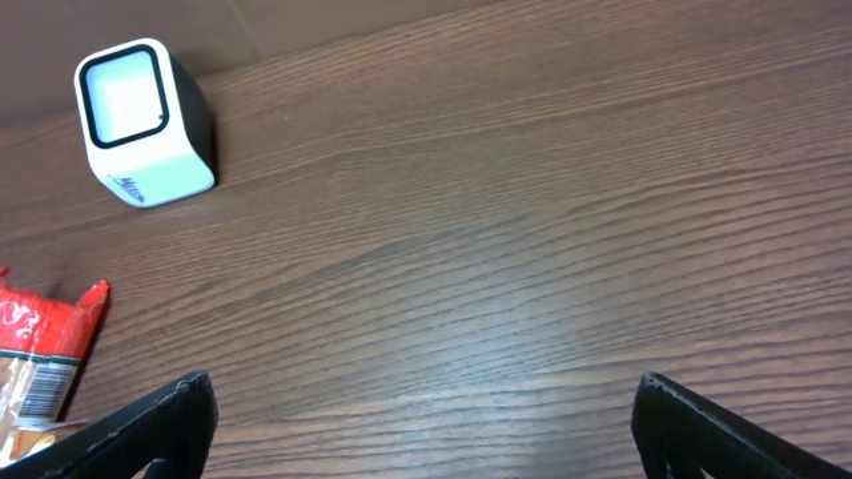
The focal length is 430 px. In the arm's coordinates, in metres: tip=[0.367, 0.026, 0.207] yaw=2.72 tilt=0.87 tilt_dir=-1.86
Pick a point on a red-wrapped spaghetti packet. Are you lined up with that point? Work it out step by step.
Red-wrapped spaghetti packet: at (45, 325)
Spot straight below the gripper: (470, 422)
Gap right in the image: about -0.326 m
Gap up in the image: about 0.065 m
Image right, in the arm's axes = (cos(yaw), sin(yaw)) = (cos(2.72), sin(2.72)) = (-0.912, 0.409)
Image up, in the arm's axes = (-sin(yaw), cos(yaw)) = (-0.409, -0.912)
Move = gap right * image right + gap up * image up = -0.326 * (-0.912, 0.409) + 0.065 * (-0.409, -0.912) = (0.271, -0.193) m
New position = tip + move = (0.367, 0.026) + (0.271, -0.193) = (0.638, -0.167) m
Distance to move = sqrt(0.271^2 + (-0.193)^2) = 0.333 m
Lined up (within 0.02 m)? 0.333 >= 0.02, so no
